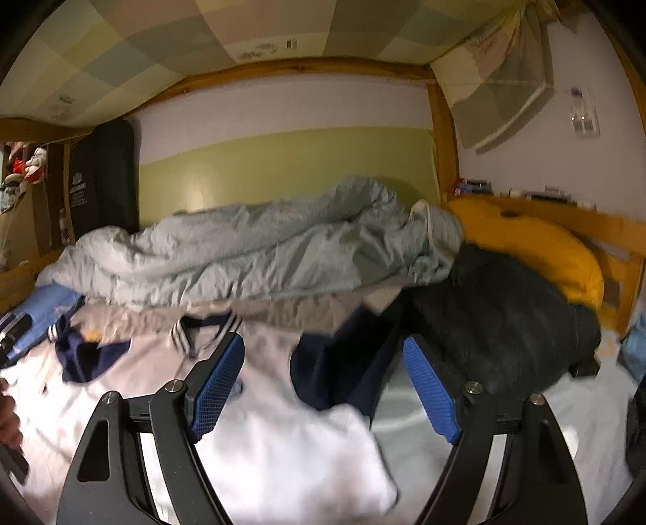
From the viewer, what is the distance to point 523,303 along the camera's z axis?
256 mm

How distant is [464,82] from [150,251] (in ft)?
4.374

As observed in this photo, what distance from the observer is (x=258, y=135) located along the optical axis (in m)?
0.933

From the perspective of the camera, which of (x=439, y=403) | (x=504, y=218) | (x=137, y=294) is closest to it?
(x=439, y=403)

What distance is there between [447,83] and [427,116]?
22.9 cm

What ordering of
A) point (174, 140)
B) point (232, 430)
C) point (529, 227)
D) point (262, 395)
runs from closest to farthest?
point (232, 430) < point (262, 395) < point (529, 227) < point (174, 140)

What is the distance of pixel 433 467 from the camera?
182 mm

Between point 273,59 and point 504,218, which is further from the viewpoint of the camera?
point 273,59

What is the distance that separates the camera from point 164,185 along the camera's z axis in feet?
3.081

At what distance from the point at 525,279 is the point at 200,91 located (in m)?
1.315

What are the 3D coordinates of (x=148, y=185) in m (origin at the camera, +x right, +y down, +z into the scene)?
(-0.826, -0.406, 0.926)

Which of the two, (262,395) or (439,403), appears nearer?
(439,403)

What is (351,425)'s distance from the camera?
23.3 centimetres

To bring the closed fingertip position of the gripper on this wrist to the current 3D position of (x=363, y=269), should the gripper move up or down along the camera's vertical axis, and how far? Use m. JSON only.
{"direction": "up", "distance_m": 0.039}

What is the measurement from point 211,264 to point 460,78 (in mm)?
1160

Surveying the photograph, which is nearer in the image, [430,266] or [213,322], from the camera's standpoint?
[213,322]

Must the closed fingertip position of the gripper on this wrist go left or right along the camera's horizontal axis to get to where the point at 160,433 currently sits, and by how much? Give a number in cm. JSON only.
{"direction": "left", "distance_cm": 4.8}

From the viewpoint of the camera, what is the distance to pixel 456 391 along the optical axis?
6.8 cm

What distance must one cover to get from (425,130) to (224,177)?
961 millimetres

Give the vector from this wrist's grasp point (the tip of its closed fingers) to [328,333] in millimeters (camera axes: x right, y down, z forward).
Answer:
(14, 94, 371)

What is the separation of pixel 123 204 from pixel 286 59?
3.290 ft

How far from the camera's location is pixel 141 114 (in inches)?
31.50

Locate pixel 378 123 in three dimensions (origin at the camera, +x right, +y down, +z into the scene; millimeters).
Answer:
(260, -663, 962)

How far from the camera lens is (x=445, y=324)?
1.095ft

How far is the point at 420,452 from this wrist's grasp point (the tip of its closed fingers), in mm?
215

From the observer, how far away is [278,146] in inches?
37.64

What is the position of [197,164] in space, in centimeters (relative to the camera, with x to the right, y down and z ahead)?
(-55.0, -46.8, 93.6)
